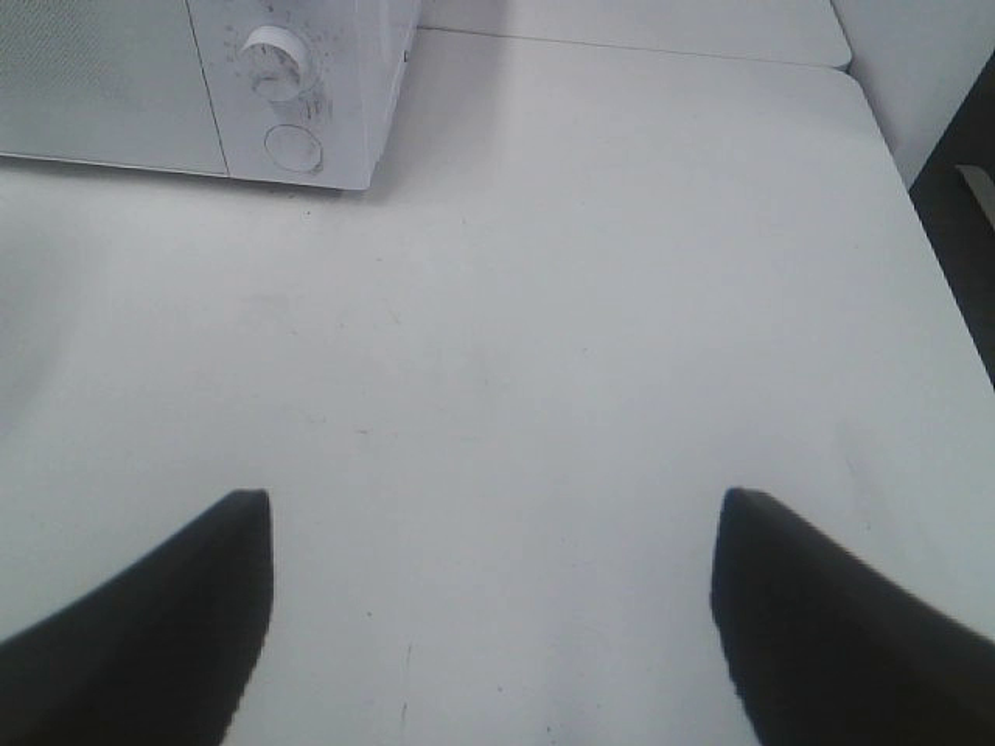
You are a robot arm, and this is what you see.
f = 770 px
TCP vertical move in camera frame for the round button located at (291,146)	up
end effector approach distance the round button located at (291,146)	0.406 m
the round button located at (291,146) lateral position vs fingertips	left by 0.122 m
